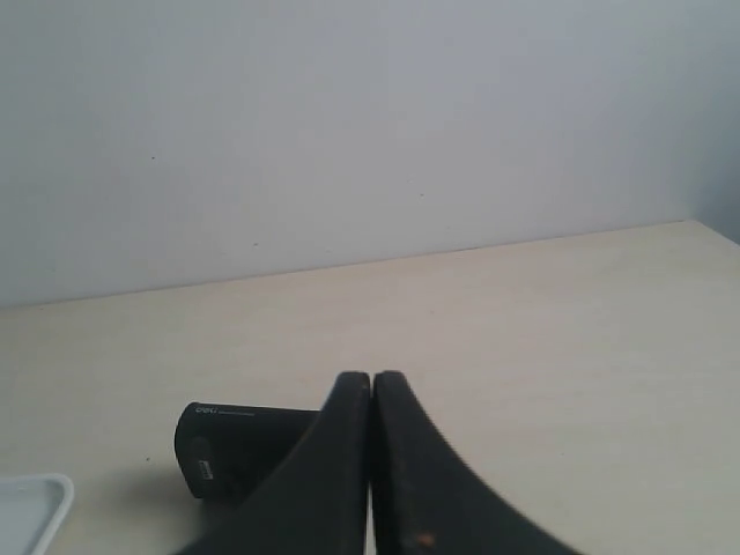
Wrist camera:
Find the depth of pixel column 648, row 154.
I'd estimate 61.2 cm.

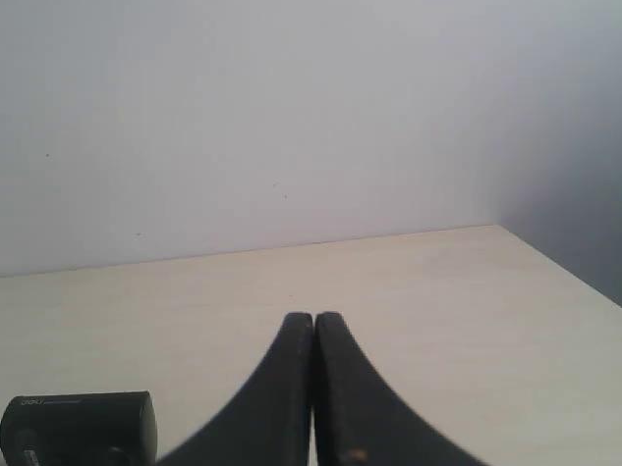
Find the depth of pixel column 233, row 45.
I'd estimate 52.3 cm.

